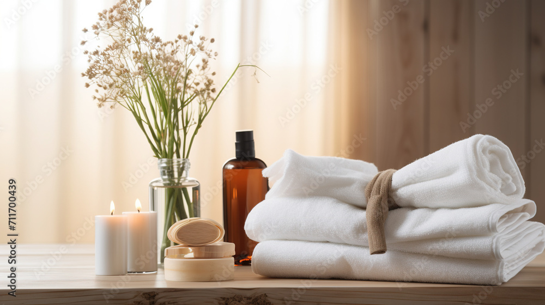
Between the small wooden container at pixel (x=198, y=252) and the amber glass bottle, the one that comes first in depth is the small wooden container.
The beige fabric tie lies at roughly 0.746 m from the camera.
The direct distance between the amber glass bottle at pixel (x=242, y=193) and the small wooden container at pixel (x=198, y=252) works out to 0.181 m.
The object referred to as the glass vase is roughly 0.160 m long.
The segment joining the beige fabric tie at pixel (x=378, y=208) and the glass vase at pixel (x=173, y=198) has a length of 0.332 m.
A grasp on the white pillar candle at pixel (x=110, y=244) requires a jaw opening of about 0.043 m.
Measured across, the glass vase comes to 0.077 m.
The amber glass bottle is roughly 0.063 m across.
